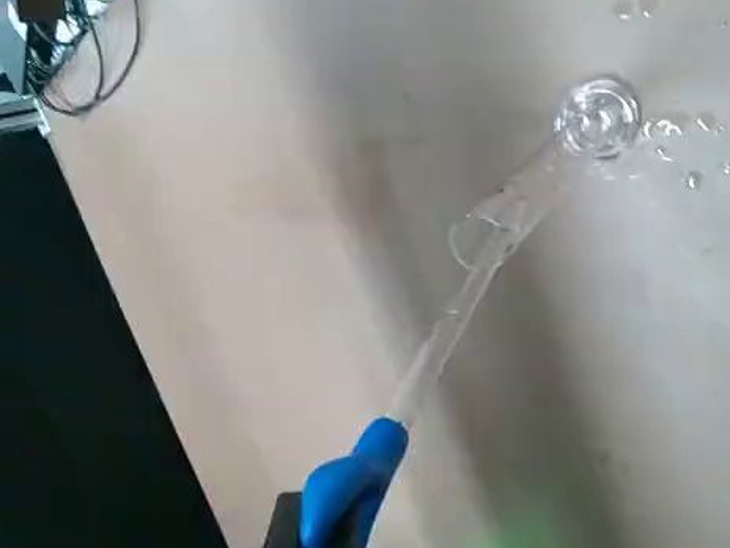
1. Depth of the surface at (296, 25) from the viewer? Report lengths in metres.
0.66 m
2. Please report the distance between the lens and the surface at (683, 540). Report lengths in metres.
0.54 m
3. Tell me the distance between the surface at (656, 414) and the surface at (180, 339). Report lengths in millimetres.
879 mm
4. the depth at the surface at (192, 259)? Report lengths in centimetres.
101 cm
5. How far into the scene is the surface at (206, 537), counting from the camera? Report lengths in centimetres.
138 cm
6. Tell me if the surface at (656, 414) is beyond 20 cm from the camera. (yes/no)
yes
